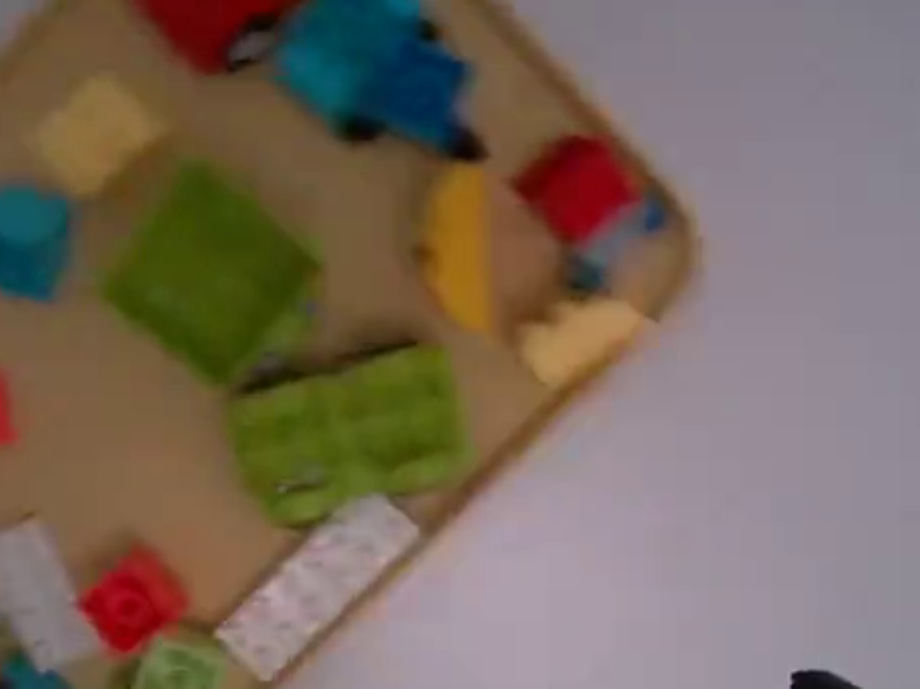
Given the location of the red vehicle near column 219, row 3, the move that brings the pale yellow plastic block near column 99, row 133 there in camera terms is 51 millimeters right, 43 millimeters up and 15 millimeters back.
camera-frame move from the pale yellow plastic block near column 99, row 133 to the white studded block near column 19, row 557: 47 millimeters left, 173 millimeters down and 31 millimeters forward
